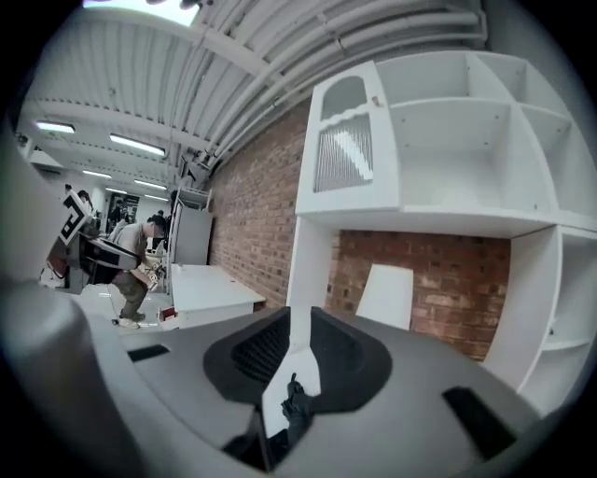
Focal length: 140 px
The point at column 186, row 155 or the point at column 314, row 218: which one is nearer the camera?
The point at column 314, row 218.
What distance separates the point at column 245, row 288 from the camera?
Around 115.7 centimeters.
Looking at this photo, what's the depth of the point at column 362, row 314?
Around 33.2 centimeters.
what's the real distance the point at column 194, row 241 to the point at column 314, row 218
Around 218.8 centimeters.
What's the distance between the point at column 376, row 313 and the point at column 186, row 155?
Around 401.5 centimeters.
Can you tell how far the point at column 194, row 241 is from the camera?
Around 186.9 centimeters.
Let me know the depth of the point at column 376, row 313.
Around 30.0 centimeters.
Distance of the point at column 222, row 236 from the lens?
Around 181.0 centimeters.
